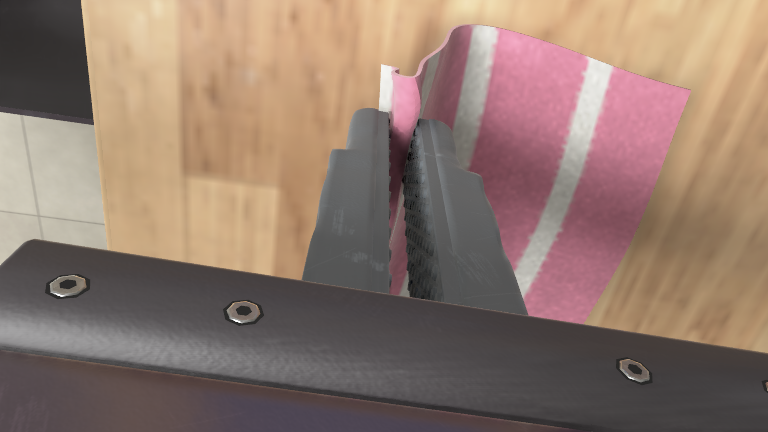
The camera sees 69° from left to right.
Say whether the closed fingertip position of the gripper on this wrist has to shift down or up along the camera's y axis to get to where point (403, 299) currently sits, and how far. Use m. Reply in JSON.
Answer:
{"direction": "down", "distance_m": 0.033}

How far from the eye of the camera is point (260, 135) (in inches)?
9.43

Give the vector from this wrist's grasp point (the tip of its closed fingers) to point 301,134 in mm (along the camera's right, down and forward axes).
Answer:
(-39, -13, 55)

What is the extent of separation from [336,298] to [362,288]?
0.020 m

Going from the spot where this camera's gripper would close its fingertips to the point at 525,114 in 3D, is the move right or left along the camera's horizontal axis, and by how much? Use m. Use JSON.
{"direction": "right", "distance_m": 0.055}

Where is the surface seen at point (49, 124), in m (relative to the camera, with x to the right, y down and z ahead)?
(-0.711, -0.195, 1.198)

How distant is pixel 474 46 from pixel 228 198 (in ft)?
0.412

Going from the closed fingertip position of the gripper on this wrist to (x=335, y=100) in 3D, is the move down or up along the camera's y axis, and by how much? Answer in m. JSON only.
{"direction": "up", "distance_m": 0.026}

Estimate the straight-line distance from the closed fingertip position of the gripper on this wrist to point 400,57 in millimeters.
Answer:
56

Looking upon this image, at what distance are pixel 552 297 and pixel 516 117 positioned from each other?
0.098 metres

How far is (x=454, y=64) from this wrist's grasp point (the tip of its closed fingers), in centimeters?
5.3

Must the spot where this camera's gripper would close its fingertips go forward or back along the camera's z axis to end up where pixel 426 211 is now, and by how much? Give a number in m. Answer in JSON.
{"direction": "back", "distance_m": 0.055}

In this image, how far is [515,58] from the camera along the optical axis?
22.1 cm

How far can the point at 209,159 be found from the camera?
0.245 m

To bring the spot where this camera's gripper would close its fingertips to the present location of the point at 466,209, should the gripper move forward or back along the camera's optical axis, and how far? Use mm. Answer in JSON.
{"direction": "back", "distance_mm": 57}

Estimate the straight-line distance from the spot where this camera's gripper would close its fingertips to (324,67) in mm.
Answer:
62

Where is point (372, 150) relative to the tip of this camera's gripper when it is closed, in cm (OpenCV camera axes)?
(-0.7, 0.5, -3.8)

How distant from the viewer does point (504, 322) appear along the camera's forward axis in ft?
0.252

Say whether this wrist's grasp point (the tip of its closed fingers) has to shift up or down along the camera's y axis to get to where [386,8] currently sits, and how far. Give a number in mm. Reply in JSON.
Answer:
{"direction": "up", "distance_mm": 57}

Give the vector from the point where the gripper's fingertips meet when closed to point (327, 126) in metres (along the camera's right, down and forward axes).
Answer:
(-0.028, -0.016, 0.053)
